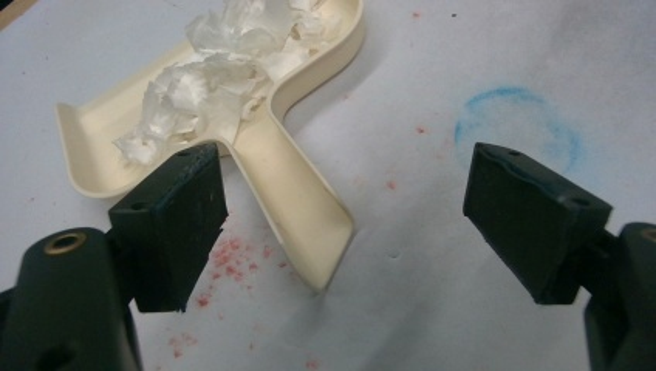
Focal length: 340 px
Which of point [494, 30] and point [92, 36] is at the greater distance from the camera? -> Point [92, 36]
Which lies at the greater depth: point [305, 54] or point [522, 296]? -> Point [305, 54]
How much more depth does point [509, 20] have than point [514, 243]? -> Around 77 mm
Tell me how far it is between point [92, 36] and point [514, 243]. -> Around 308 mm
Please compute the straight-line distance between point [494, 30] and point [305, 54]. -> Around 95 mm
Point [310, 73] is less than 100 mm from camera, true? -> No
